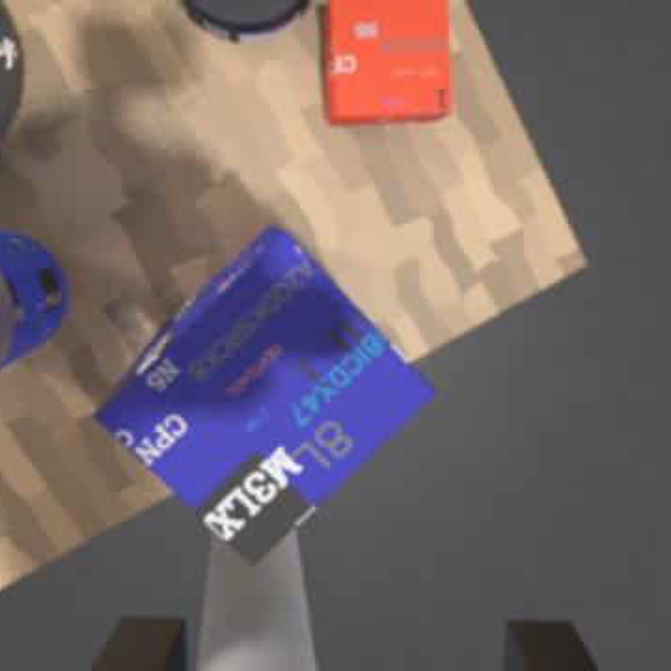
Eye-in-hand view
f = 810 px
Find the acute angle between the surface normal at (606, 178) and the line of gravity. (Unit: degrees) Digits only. 0
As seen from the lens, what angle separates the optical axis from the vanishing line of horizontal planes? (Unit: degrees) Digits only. 80
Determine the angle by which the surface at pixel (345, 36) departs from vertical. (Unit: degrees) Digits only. 90
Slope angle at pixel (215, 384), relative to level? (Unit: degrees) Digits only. 0
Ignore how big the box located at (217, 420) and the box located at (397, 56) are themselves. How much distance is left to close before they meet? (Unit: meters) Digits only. 0.067
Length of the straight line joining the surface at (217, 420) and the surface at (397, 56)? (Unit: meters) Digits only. 0.251
